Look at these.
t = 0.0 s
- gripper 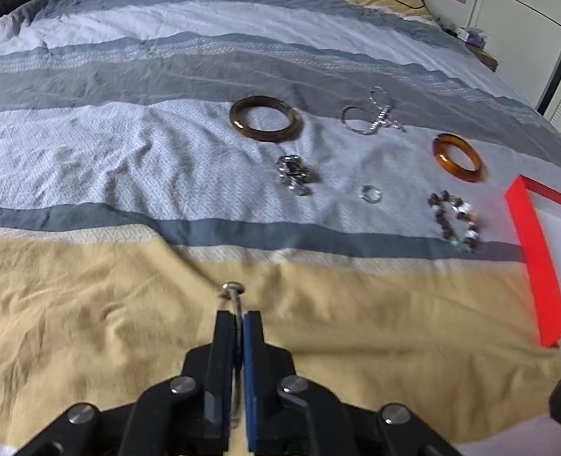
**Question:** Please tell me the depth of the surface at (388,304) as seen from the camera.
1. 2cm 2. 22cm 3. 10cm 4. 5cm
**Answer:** 2

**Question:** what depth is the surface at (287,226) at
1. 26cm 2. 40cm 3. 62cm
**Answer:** 1

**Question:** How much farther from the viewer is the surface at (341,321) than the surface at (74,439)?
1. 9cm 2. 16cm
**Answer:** 2

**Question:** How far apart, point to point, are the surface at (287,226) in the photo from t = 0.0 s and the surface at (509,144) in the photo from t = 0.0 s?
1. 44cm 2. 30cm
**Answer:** 1

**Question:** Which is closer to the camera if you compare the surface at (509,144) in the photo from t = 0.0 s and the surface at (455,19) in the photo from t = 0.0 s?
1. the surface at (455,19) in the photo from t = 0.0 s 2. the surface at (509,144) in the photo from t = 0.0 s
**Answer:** 2

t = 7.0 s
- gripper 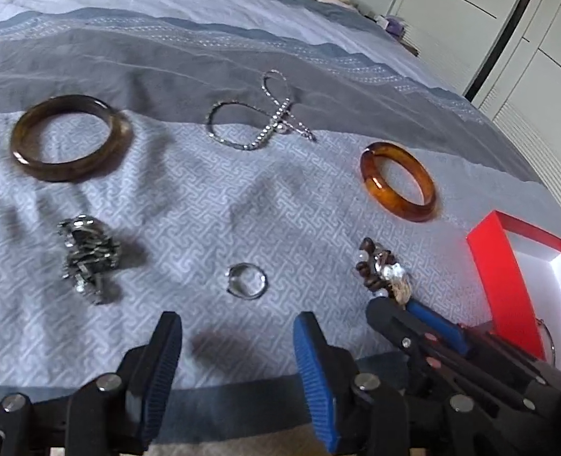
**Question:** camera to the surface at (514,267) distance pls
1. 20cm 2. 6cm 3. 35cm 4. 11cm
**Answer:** 1

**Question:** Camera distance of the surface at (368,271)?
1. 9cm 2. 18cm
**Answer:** 2

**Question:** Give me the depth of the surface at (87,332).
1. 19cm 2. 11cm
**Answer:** 2

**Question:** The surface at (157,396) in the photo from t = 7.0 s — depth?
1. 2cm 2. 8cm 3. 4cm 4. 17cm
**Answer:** 2

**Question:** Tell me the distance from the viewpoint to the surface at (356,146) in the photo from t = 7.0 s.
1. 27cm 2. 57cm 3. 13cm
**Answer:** 1

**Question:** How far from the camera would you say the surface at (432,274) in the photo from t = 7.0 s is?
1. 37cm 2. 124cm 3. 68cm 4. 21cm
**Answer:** 4

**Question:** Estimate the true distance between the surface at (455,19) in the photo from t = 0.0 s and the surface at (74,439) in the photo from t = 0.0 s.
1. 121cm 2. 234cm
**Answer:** 2

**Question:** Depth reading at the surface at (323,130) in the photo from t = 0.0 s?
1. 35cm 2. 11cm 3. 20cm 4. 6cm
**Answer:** 1

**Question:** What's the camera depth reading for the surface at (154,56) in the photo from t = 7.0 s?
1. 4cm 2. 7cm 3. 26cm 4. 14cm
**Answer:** 3

